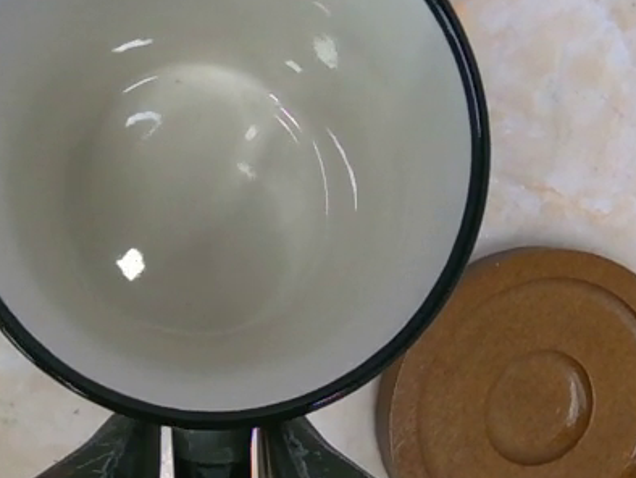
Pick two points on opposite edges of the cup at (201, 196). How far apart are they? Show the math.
Physical span ≈ 8.6 cm
Edges: (12, 341), (450, 7)
Span in pixels = √((450 - 12)² + (341 - 7)²) = 551 px
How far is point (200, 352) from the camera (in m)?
0.129
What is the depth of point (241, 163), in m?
0.140
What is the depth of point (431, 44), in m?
0.113
